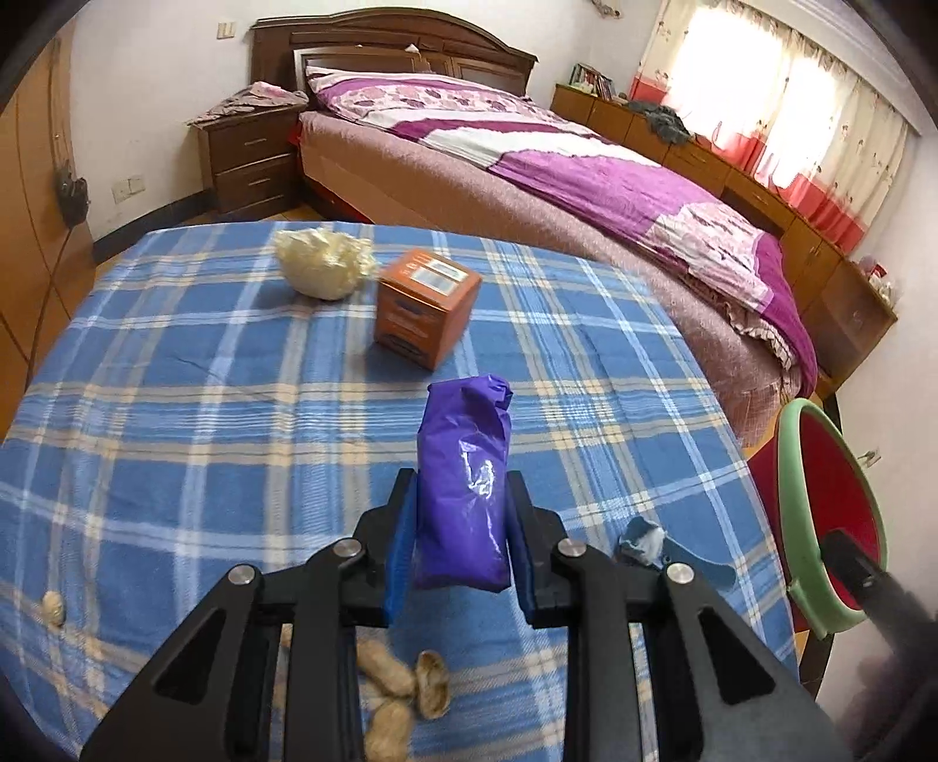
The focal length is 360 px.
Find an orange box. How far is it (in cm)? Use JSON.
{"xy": [428, 295], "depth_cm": 17.8}
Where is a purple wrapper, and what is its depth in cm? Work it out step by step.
Pixel: (464, 435)
Edge pixels: (418, 482), (504, 483)
Apparent size = √((504 - 418)² + (483 - 482)²) = 86 px
Real size ≈ 2.7 cm
Distance from the camera = focal length · real size / apparent size = 360 · 2.7 / 86 = 11.3 cm
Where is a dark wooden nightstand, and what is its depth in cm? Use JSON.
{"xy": [245, 152], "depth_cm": 102.6}
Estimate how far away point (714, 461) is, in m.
0.22
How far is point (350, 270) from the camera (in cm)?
21.9
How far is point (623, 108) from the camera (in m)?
2.11
